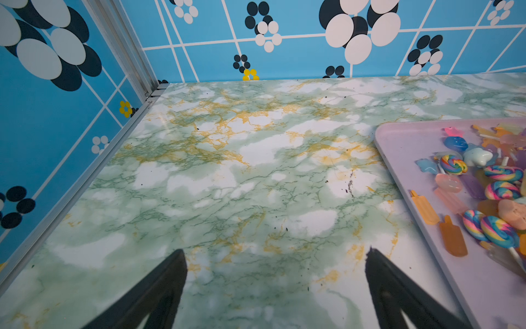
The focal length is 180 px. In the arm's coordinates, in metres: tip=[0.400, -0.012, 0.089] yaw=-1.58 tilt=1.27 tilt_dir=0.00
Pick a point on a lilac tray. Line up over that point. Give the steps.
Lilac tray: pixel (490, 290)
Spot straight below the gripper: (275, 296)
Error right in the picture ≈ 0.172 m
Error up in the picture ≈ 0.001 m
Picture right, in the arm's axes = (cos(yaw), sin(yaw)) = (cos(-1.58), sin(-1.58)) = (-0.009, -1.000)
Picture up, in the arm's axes = (-sin(yaw), cos(yaw)) = (1.000, -0.009)
Move = error right * picture right + error up * picture up = 0.172 * (-0.009, -1.000) + 0.001 * (1.000, -0.009) = (-0.001, -0.172) m
Goal = tip + move = (0.400, -0.012) + (-0.001, -0.172) = (0.399, -0.184) m
Distance to move = sqrt((-0.001)^2 + (-0.172)^2) = 0.172 m
Lined up to begin with (within 0.02 m)? 0.172 >= 0.02, so no
